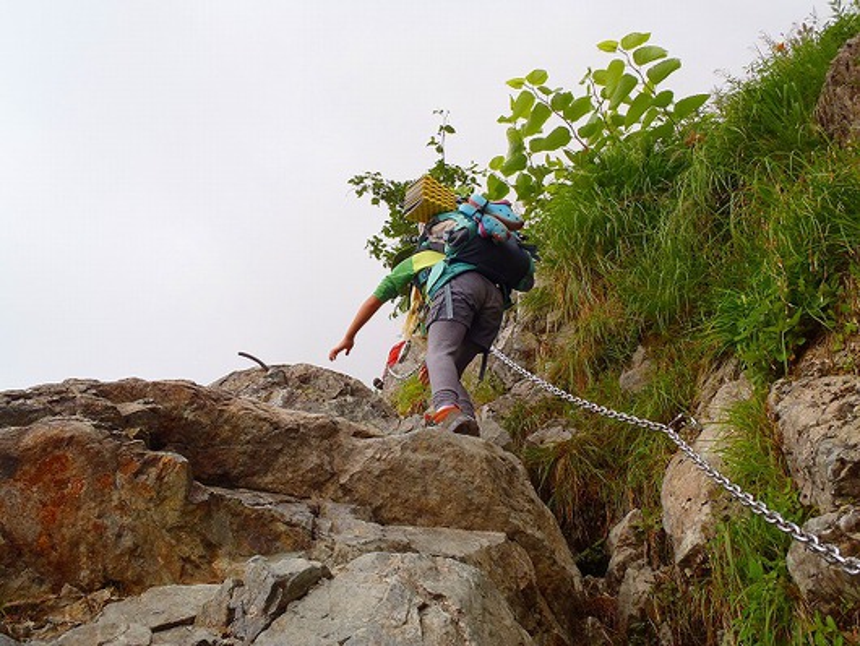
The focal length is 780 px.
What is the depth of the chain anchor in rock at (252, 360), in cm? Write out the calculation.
Opposite edges: (238, 351), (269, 369)
Actual span: about 24.2 cm
Span in pixels = sqrt((269 - 238)^2 + (369 - 351)^2) = 36 px
Depth = focal length * actual span / span in pixels = 780 * 24.2 / 36 = 524.3 cm
